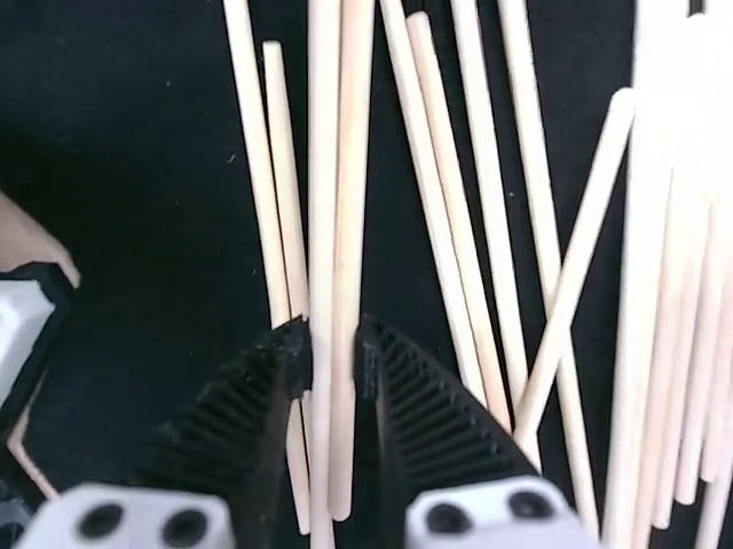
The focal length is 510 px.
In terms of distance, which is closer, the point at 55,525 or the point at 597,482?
the point at 55,525

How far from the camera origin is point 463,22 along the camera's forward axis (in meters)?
0.132

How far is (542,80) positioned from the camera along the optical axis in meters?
0.139

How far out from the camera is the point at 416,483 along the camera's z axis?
0.085 meters

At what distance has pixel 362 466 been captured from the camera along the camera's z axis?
16.5 centimetres

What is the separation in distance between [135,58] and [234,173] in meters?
0.038

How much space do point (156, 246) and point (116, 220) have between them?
1.3 centimetres

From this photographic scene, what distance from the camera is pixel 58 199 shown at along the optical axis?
0.145 meters

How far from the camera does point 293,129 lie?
0.140 meters

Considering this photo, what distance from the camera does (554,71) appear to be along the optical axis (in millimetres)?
138

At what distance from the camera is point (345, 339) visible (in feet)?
0.446

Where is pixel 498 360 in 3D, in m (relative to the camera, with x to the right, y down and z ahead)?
(0.037, 0.027, 0.160)

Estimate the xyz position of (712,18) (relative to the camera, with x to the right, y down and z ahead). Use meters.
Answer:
(0.085, -0.066, 0.131)

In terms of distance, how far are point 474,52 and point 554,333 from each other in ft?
0.271

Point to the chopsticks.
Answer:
[343, 170]

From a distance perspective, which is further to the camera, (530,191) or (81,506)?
(530,191)
